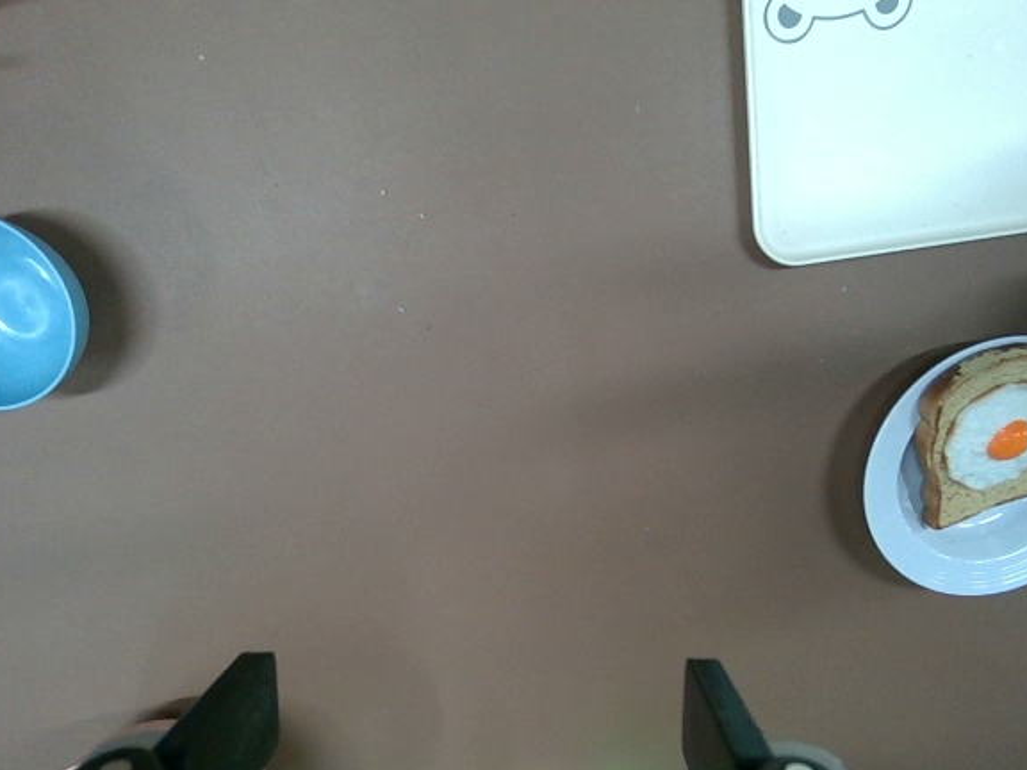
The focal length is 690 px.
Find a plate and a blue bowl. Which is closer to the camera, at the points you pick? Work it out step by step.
Plate: at (949, 544), depth ≈ 58.2 cm
Blue bowl: at (6, 312), depth ≈ 50.2 cm
Depths: 50.2 < 58.2
Closer: blue bowl
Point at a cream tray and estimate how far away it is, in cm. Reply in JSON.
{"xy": [913, 125], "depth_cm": 50.3}
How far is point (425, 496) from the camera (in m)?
0.569
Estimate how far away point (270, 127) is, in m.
0.487
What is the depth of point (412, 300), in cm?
52.5
